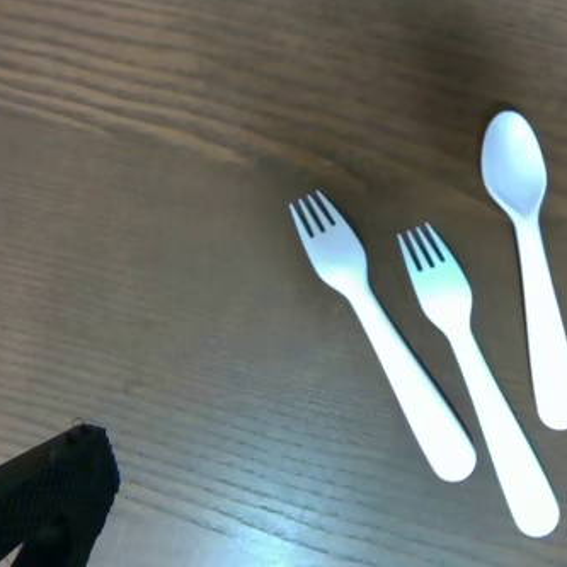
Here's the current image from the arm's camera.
Input: If you push the white spoon seen at column 516, row 176 sideways from its right side, as seen from the camera, does it move toward the gripper or away from the gripper?
Output: toward the gripper
Input: Which half of the frame is the better place to drop a tool that must not touch the white spoon seen at column 516, row 176, left or right?
Output: left
Input: Say the fork seen at column 443, row 293 is blown leftward. Does it drift toward the edge or the middle of the image?
Output: the middle
